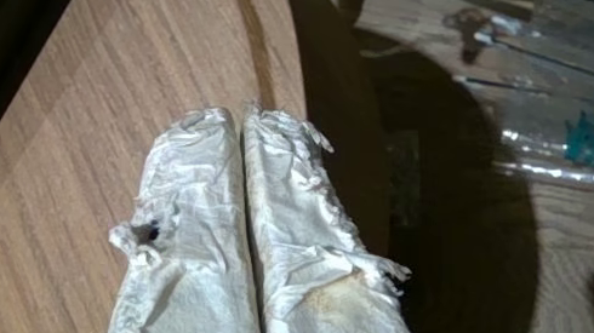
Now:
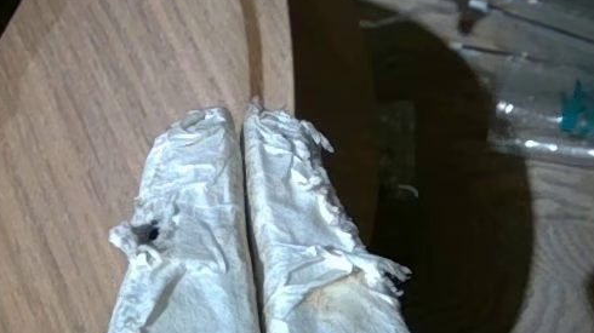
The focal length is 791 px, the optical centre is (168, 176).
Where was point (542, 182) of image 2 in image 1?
[546, 211]
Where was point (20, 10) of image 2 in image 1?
[35, 72]
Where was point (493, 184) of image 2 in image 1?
[499, 212]
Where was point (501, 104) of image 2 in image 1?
[505, 132]
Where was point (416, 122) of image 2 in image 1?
[421, 151]
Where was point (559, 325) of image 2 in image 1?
out of view
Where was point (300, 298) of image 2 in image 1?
on the gripper
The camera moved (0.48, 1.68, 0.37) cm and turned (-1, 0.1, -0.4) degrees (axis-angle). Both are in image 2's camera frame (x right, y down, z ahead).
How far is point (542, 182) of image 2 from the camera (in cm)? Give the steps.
Match in image 1: (546, 211)
Lens distortion: small
Corrected for the turn = (546, 211) rotated by (1, -0.1, 0.4) degrees = (544, 200)
Disparity in y = 200 - 182 = 18 px
Pixels from centre = 200 - 176 = 24 px
Depth = (focal length * move down - pixels from centre * move ahead) / disparity = (791 * 1.68 - 24 * 0.37) / 18 = (1328.88 - 8.88) / 18 = 1320 / 18 = 73.3 cm
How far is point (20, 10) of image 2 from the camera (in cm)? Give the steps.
Match in image 1: (35, 72)
Lens distortion: small
Corrected for the turn = (35, 72) rotated by (1, -0.1, 0.4) degrees = (34, 57)
Disparity in y = 57 - 10 = 47 px
Pixels from centre = 57 - 176 = -119 px
Depth = (focal length * move down - pixels from centre * move ahead) / disparity = (791 * 1.68 - (-119) * 0.37) / 47 = (1328.88 - (-44.03)) / 47 = 1372.91 / 47 = 29.2 cm
